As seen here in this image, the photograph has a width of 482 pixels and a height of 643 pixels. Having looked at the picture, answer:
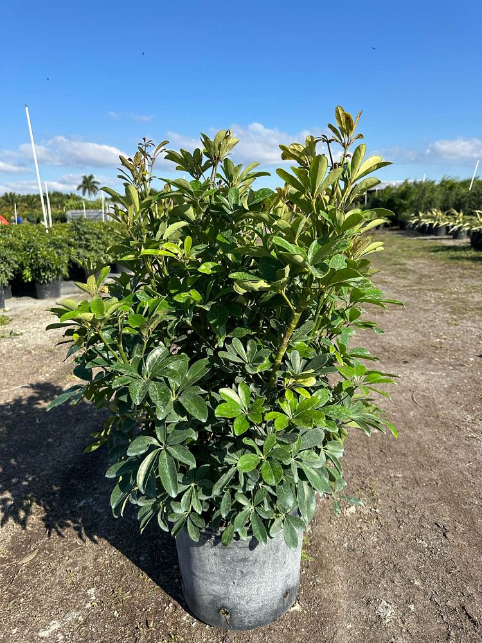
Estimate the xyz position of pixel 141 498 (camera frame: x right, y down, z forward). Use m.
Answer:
(-0.37, 0.66, 1.52)

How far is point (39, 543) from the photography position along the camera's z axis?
7.38ft

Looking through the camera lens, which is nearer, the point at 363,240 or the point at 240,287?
the point at 240,287

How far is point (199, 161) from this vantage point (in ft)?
5.02

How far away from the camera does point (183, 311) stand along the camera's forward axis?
1332 millimetres

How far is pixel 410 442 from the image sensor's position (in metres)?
3.11

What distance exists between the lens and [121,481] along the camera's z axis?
1422 millimetres

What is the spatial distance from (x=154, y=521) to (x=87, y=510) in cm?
44

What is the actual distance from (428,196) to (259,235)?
2280 cm

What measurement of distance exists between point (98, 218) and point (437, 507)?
21.4 meters

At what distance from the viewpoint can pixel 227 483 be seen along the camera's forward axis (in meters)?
1.39

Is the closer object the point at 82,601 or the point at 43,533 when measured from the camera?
the point at 82,601

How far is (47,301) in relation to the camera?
26.1 feet

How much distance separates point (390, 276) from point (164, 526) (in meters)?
9.31

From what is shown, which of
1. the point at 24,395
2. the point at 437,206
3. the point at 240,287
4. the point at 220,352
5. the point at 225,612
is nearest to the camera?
the point at 240,287

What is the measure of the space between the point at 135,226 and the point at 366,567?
198cm

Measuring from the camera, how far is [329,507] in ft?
8.23

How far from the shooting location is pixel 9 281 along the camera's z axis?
8.30 m

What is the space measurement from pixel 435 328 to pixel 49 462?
5078mm

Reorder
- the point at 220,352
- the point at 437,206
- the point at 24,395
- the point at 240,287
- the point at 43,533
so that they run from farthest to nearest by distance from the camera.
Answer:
the point at 437,206 > the point at 24,395 > the point at 43,533 > the point at 220,352 > the point at 240,287

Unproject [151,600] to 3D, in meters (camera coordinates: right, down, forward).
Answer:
(-0.41, 1.29, 1.89)

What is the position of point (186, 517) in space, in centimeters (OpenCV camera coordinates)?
(-19, 70, 146)
